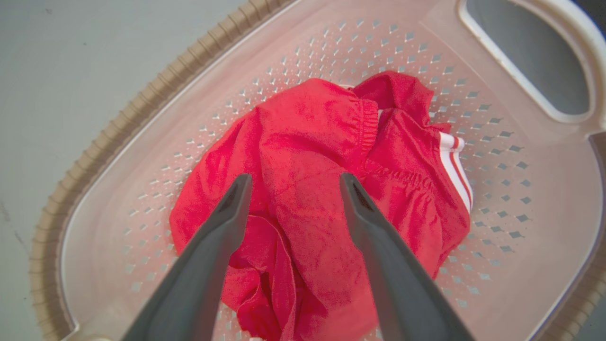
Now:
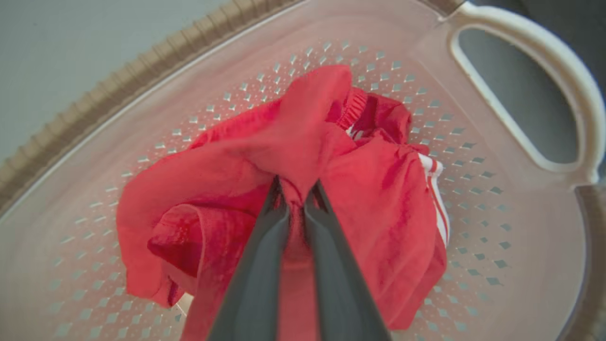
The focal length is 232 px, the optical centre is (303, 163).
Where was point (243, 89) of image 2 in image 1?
[269, 73]
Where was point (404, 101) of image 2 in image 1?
[420, 71]
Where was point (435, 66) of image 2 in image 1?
[447, 33]
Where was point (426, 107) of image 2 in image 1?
[441, 74]
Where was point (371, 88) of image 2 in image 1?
[387, 62]
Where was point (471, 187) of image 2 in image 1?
[490, 149]
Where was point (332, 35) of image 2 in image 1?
[346, 15]
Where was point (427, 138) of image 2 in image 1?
[445, 105]
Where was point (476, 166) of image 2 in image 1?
[494, 127]
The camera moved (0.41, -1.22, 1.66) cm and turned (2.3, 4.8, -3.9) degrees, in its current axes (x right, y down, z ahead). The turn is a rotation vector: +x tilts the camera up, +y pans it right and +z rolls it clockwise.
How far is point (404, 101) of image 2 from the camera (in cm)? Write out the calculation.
Same point in image 1: (420, 71)
Lens distortion: small
With the camera's turn undone = (420, 71) rotated by (-2.3, -4.8, 3.9) degrees = (400, 92)
Parallax in y = 92 - 101 = -9 px, too small to triangulate
Estimated depth ≈ 17.6 cm
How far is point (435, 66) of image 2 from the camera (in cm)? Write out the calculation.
Same point in image 1: (447, 33)
Lens distortion: small
With the camera's turn undone = (447, 33) rotated by (-2.3, -4.8, 3.9) degrees = (426, 59)
Parallax in x = 426 - 435 = -9 px, too small to triangulate
Estimated depth ≈ 13.9 cm
